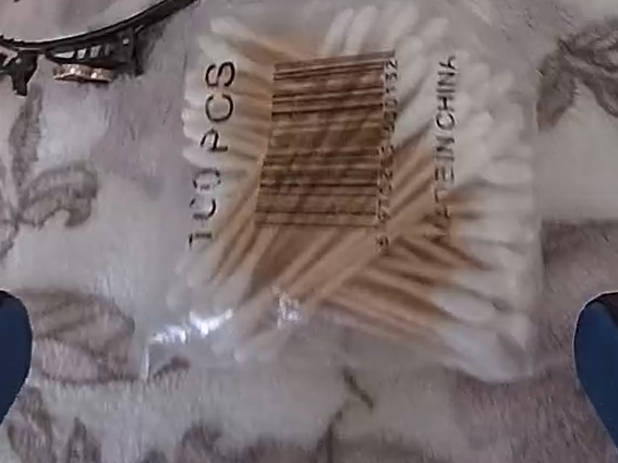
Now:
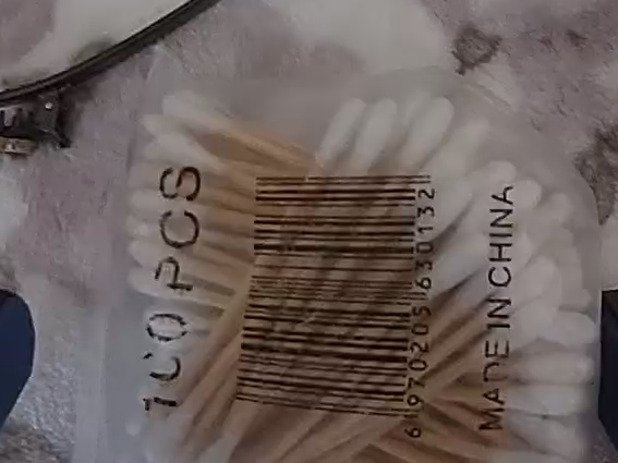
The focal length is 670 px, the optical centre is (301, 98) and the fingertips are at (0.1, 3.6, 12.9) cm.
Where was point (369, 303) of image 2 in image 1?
[354, 147]
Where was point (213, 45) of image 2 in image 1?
out of view
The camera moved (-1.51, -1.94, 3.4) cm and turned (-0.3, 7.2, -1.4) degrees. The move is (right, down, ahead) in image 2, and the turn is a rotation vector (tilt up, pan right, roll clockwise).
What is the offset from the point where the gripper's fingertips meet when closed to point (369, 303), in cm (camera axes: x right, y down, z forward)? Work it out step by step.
Match in image 1: (354, 147)
Lens distortion: small
With the camera's turn undone = (354, 147) rotated by (0.3, -7.2, 1.4) degrees = (269, 144)
Parallax in y = 144 - 303 = -159 px
Pixels from centre = 144 - 98 = 46 px
Depth = (focal length * move down - pixels from centre * move ahead) / parallax = (670 * (-1.94) - 46 * 3.4) / (-159) = (-1299.8 - 156.4) / (-159) = -1456.2 / (-159) = 9.2 cm
Right of the camera = (x - centre x) * depth / focal length = (369 - 301) * 9.2 / 670 = 0.9 cm
Down from the camera = (y - centre y) * depth / focal length = (303 - 98) * 9.2 / 670 = 2.8 cm
Offset = (right, down, depth) - fingertips = (0.9, 2.8, 9.2) - (0.1, 3.6, 12.9) = (0.8, -0.8, -3.7) cm
Between the fingers? maybe
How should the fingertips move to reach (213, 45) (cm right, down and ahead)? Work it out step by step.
Match in image 1: out of view, so can't triangulate
Depth by eye ≈ 14.0 cm
Right of the camera = (x - centre x) * depth / focal length = (213 - 301) * 14.0 / 670 = -1.8 cm
Down from the camera = (y - centre y) * depth / focal length = (45 - 98) * 14.0 / 670 = -1.1 cm
Offset = (right, down, depth) - fingertips = (-1.8, -1.1, 14.0) - (0.1, 3.6, 12.9) = (-1.9, -4.7, 1.1) cm
Between the fingers? no
